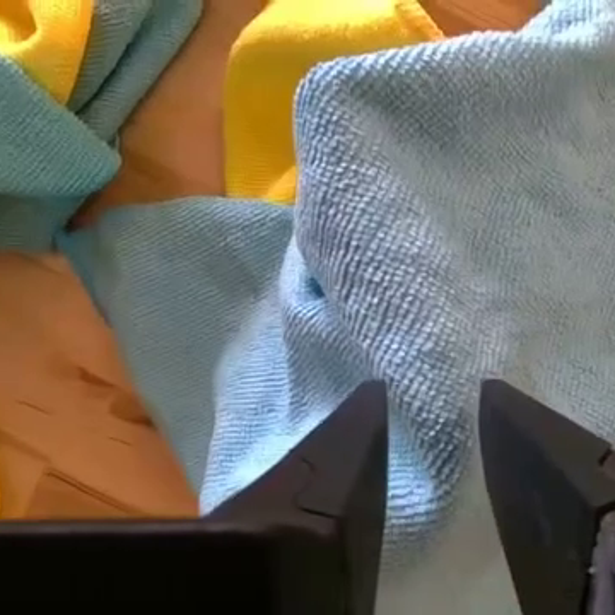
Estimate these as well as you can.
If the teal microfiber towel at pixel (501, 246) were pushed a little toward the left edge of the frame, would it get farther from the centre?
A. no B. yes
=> A
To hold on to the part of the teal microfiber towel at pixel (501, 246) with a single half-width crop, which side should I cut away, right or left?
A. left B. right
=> A
